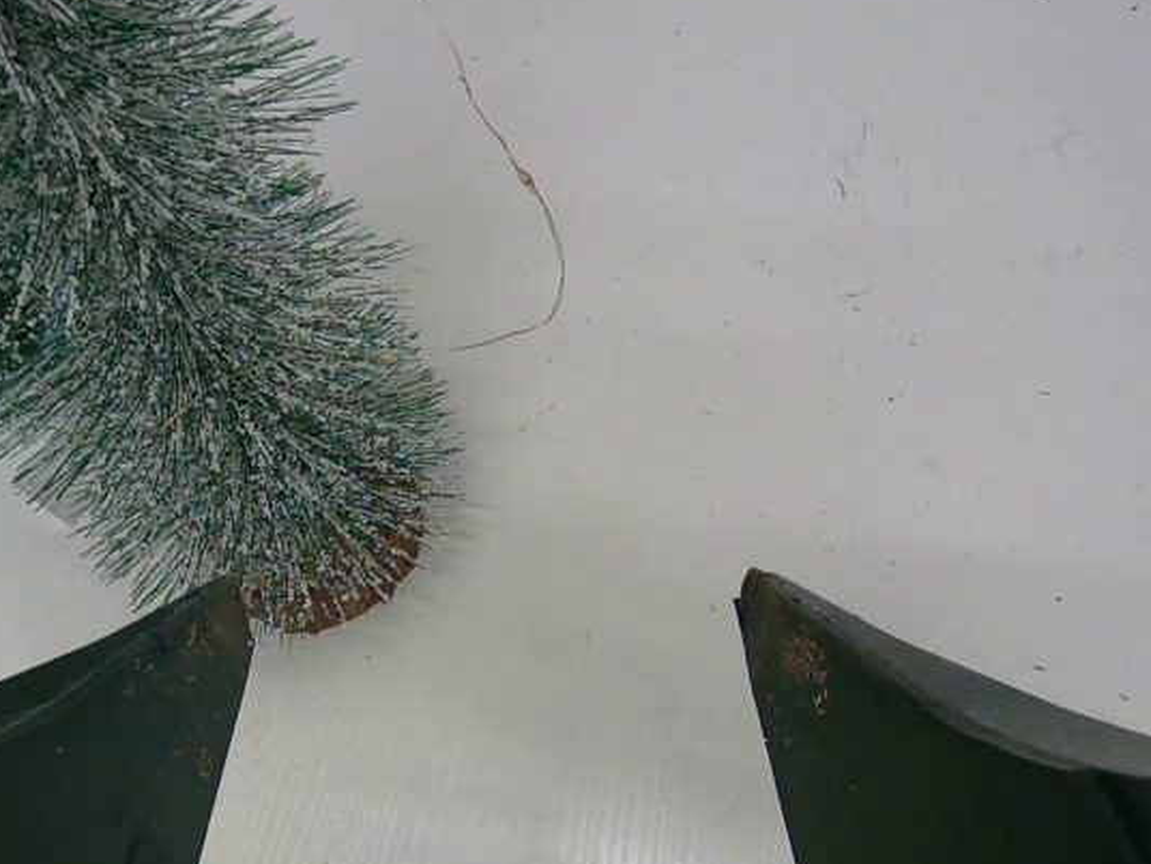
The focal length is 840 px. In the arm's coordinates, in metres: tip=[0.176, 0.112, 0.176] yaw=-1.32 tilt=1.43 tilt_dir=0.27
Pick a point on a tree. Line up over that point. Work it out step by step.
Tree: at (211, 377)
Spot straight below the gripper: (587, 792)
Error right in the picture ≈ -0.080 m
Error up in the picture ≈ 0.078 m
Picture right, in the arm's axes = (cos(yaw), sin(yaw)) = (cos(-1.32), sin(-1.32)) = (0.248, -0.969)
Picture up, in the arm's axes = (-sin(yaw), cos(yaw)) = (0.969, 0.248)
Move = error right · picture right + error up · picture up = -0.080 · (0.248, -0.969) + 0.078 · (0.969, 0.248) = (0.056, 0.097) m
New position = tip + move = (0.176, 0.112) + (0.056, 0.097) = (0.232, 0.209) m
Length of the move = √(0.056² + 0.097²) = 0.112 m
Lined up before the move (within 0.02 m)? 0.112 ≥ 0.02, so no
